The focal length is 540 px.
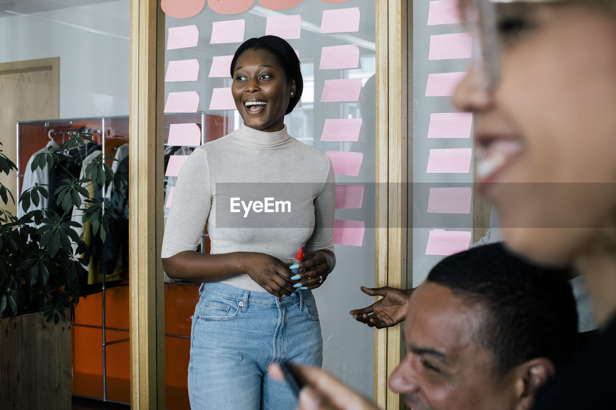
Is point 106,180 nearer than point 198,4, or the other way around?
point 198,4

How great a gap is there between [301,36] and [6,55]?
2212mm

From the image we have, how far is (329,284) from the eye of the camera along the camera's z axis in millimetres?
2197

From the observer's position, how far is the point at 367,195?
2143 mm

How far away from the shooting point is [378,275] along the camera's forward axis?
82.0 inches

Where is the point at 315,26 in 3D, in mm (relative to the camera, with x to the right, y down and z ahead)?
(30, -717, 2170)

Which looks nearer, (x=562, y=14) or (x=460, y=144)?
(x=562, y=14)

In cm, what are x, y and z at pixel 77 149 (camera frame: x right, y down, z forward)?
(-138, -33, 322)

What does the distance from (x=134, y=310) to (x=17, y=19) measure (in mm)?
2009

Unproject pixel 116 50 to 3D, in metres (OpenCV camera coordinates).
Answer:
(-1.07, -0.87, 3.03)

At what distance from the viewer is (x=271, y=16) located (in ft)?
7.36

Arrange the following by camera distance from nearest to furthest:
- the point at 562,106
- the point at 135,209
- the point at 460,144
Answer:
the point at 562,106, the point at 460,144, the point at 135,209

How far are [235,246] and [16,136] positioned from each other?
7.88 feet

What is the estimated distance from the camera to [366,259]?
84.7 inches

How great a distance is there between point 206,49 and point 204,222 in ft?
3.49

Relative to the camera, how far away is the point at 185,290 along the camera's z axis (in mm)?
2537

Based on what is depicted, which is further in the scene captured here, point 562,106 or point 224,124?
point 224,124

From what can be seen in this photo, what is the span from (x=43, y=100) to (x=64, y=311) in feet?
4.40

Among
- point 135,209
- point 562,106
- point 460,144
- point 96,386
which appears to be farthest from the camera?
point 96,386

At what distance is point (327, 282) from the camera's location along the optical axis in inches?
86.6

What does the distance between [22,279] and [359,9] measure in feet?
6.70

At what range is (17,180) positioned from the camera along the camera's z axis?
329 cm

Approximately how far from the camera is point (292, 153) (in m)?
1.76
